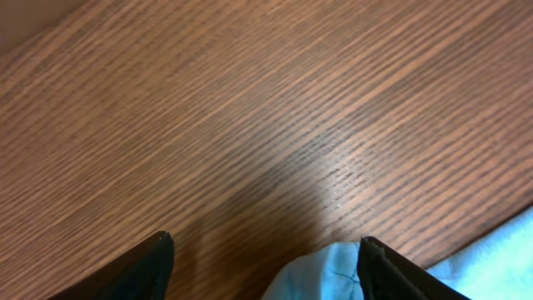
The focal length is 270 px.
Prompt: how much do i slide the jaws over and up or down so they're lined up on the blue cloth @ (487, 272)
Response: 10.2 cm to the right and 3.2 cm down, roughly.

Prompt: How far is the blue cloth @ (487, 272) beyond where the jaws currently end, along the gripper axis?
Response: Approx. 1.6 cm.

